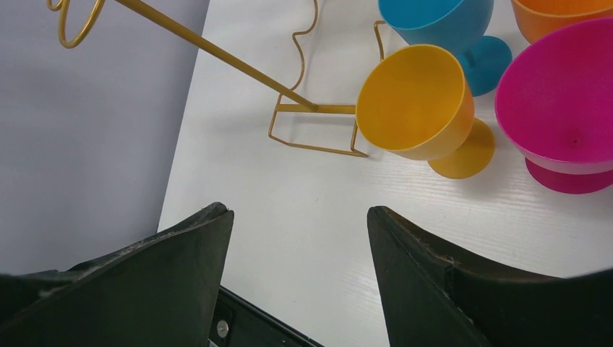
Does nudging the blue cup at [443, 23] on its right side, as the camera sees it, move it farther or closer, relative to the pink cup at [554, 93]? Return JSON.
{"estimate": "farther"}
If the photo is flipped horizontally, on which side of the pink cup at [554, 93] would the blue cup at [443, 23] appear: left or right? Return JSON.
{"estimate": "right"}
From the camera's view, which side of the orange cup at [543, 16], right or left, is nearer to the gripper? Return JSON.
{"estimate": "left"}
